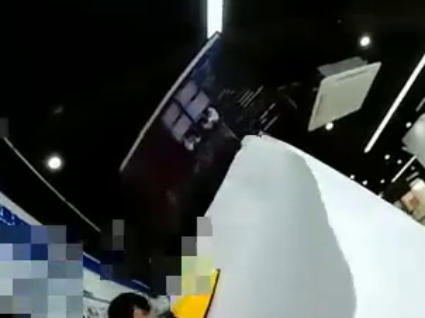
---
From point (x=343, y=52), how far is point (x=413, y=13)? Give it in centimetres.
113.0 cm.

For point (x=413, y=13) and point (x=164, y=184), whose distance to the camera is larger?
Point (x=413, y=13).

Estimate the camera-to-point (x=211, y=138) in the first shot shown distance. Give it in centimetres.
86.7 cm.

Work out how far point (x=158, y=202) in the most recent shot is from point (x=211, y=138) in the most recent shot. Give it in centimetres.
30.0 cm.

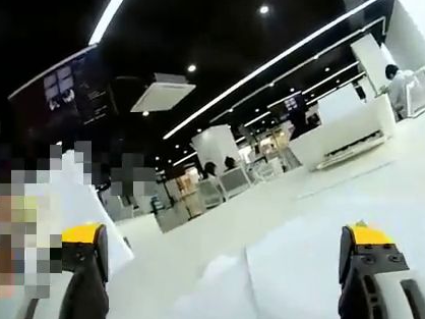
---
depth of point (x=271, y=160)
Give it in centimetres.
393.2 cm.

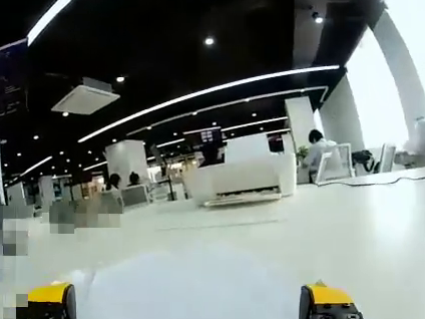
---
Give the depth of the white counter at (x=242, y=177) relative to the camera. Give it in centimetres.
76.7 cm.

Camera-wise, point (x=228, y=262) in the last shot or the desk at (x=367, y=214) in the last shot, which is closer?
Point (x=228, y=262) in the last shot.

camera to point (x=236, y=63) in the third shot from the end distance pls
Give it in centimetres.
81.3 cm.

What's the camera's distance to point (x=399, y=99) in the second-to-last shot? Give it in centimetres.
185.0 cm.

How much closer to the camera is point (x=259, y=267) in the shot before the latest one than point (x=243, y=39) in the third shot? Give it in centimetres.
272.3 cm.

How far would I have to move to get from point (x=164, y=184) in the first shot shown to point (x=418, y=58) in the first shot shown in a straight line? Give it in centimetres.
447.9 cm.

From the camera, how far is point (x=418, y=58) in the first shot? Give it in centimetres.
359.3 cm.

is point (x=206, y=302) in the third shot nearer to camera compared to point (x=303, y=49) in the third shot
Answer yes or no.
Yes.

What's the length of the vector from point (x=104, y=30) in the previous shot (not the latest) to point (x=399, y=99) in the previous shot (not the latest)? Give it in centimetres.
353.3 cm.

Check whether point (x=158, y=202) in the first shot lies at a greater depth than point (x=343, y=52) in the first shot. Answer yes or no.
No.

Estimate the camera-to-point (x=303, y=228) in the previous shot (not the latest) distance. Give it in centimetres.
30.5 cm.

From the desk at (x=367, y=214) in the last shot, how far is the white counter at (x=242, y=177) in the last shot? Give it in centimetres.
48.9 cm.

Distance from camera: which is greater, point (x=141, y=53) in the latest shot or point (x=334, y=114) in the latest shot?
Point (x=334, y=114) in the latest shot.

